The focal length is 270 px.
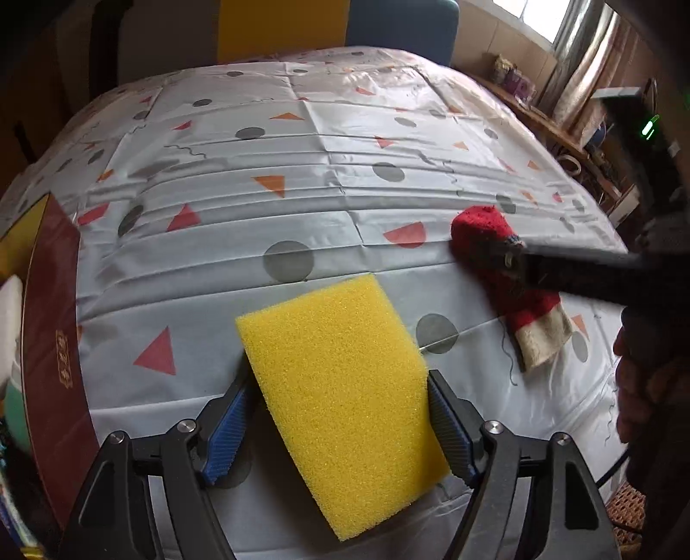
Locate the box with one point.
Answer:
[52, 328]

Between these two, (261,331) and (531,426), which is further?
(531,426)

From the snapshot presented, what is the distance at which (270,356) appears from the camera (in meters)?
0.099

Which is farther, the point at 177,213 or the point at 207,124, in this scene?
the point at 207,124

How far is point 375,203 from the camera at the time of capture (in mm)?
193

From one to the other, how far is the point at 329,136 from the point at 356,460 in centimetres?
27.0

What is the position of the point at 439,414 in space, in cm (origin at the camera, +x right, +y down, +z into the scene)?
(3.8, 4.3, 9.0)

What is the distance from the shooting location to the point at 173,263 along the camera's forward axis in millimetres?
139

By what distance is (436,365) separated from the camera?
0.458ft

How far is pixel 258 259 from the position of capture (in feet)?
0.498

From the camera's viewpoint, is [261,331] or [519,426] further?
[519,426]

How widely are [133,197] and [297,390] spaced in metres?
0.212

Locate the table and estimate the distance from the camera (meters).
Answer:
(345,142), 0.230 meters

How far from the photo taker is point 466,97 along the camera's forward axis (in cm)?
33.8

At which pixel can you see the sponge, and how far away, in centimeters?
(341, 388), 9.7 centimeters

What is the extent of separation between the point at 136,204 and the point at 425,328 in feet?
0.776

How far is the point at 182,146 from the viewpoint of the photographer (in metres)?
0.199

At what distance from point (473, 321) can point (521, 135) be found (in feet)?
1.398

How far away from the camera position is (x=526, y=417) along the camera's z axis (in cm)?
13.0

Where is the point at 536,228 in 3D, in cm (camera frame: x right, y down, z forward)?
(22.1, -8.1, 22.9)
